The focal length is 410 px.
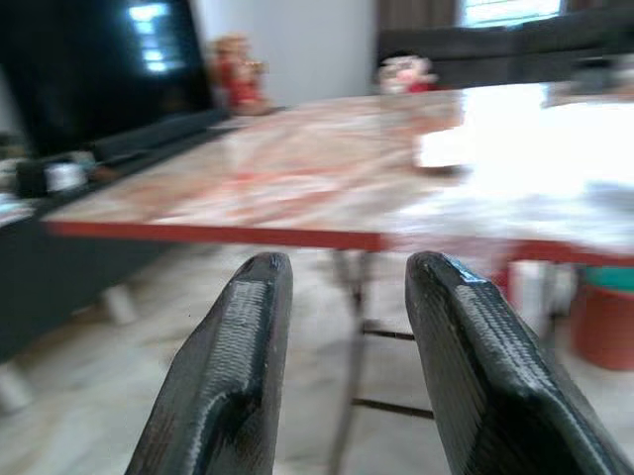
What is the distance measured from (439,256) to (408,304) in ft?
0.059

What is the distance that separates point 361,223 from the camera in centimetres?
34.7

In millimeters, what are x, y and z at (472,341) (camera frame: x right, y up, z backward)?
(24, -17, -62)

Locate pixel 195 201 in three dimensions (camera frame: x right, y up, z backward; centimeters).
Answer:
(-13.9, 3.6, -45.7)

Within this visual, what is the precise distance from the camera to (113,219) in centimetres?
43.9

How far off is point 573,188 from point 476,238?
0.403 feet

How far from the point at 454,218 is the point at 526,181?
101 mm

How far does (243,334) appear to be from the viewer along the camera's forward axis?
6.1 cm

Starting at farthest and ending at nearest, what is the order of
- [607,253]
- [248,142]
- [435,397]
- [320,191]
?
1. [248,142]
2. [320,191]
3. [607,253]
4. [435,397]

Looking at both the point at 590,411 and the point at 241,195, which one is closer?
the point at 590,411

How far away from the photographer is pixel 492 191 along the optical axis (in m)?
0.364

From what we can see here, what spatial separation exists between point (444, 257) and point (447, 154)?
41.0 cm

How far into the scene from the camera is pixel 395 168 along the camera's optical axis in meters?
0.474

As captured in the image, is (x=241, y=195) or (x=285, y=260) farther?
(x=241, y=195)

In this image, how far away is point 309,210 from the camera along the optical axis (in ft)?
1.284

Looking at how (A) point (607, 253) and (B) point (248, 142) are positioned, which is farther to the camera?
(B) point (248, 142)

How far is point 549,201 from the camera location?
0.321 meters

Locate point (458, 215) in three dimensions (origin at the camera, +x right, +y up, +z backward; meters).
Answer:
(0.117, 0.015, -0.331)

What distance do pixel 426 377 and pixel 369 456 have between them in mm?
926

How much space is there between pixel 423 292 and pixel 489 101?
0.882m

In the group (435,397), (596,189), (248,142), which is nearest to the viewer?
(435,397)

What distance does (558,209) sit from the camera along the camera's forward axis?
30.4cm

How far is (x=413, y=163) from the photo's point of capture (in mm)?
485
